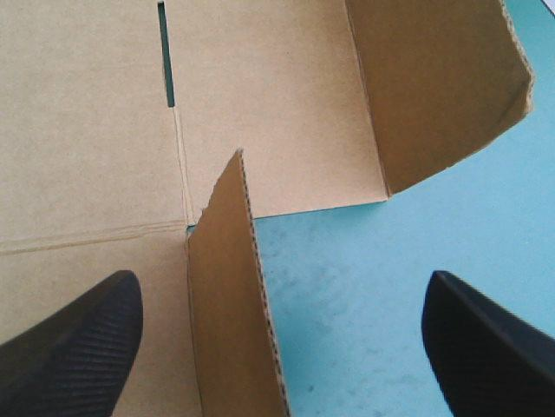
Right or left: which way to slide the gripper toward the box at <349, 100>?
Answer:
right
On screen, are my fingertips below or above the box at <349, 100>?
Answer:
below
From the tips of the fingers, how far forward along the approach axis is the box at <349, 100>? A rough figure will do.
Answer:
around 5 inches
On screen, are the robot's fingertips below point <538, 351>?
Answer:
no
